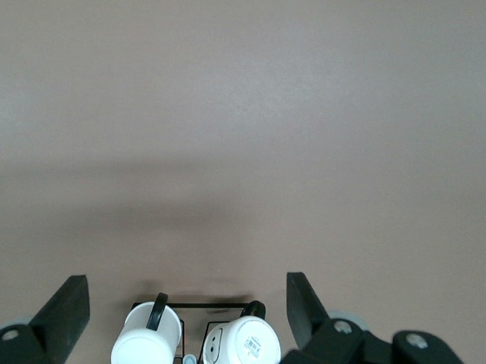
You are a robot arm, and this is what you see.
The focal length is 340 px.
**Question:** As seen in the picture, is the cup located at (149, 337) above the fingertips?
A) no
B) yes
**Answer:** A)

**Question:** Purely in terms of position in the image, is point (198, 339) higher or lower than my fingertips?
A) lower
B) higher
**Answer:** A)

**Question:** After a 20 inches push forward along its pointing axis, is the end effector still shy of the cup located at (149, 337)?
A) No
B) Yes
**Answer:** A)

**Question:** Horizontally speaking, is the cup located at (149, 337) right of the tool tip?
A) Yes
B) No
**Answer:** B)

